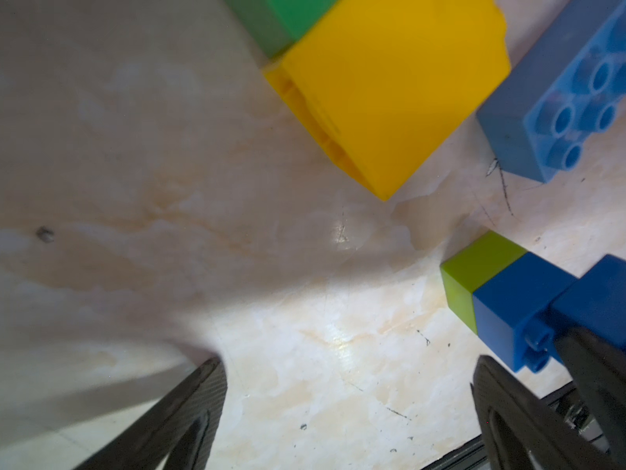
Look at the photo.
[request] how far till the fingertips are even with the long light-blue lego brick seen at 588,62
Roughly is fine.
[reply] 3 centimetres
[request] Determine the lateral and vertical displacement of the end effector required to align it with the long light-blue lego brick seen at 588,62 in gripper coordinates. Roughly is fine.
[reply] right: 8 centimetres, then up: 9 centimetres
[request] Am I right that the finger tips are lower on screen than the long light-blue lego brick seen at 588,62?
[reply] yes
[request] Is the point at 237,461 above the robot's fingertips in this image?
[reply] no
